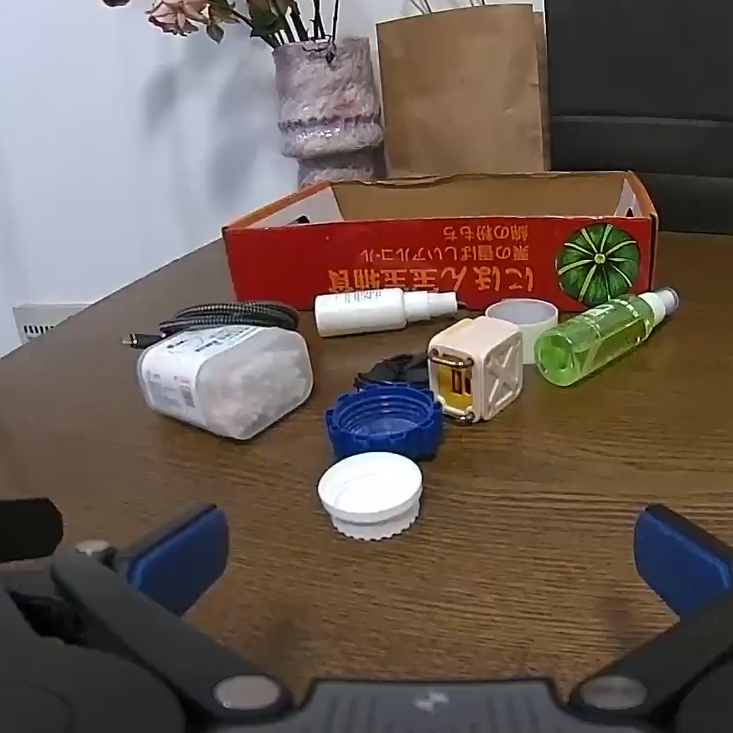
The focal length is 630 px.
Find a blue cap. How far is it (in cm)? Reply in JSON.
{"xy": [373, 417], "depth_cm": 29.6}
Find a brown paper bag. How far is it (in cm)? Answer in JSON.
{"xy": [462, 95], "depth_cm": 69.9}
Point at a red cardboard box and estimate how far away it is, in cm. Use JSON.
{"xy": [569, 239], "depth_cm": 41.1}
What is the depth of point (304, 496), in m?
0.265
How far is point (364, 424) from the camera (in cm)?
29.0
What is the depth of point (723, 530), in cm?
22.0
